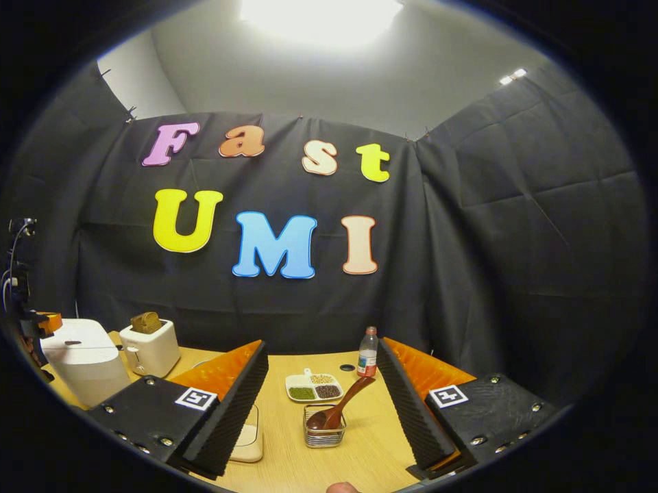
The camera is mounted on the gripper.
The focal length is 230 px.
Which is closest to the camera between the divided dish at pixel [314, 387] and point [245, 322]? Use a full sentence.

Of the two, the divided dish at pixel [314, 387] and point [245, 322], the one nearest the camera is the divided dish at pixel [314, 387].

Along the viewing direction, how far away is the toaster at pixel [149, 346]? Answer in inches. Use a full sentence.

The range from the camera to the toaster at pixel [149, 346] is 15.1 inches.

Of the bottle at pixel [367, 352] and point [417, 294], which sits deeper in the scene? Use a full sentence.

Given the bottle at pixel [367, 352] and point [417, 294], the farther one from the lens is point [417, 294].

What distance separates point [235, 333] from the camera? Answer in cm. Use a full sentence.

The z-distance from the camera to point [235, 333] is 81.3 centimetres.

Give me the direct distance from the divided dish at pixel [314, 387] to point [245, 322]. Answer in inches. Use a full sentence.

The straight-line distance between the divided dish at pixel [314, 387] and point [245, 322] is 18.0 inches.

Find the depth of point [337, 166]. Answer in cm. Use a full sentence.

Relative to the camera, point [337, 166] sits at a depth of 108.2 centimetres.

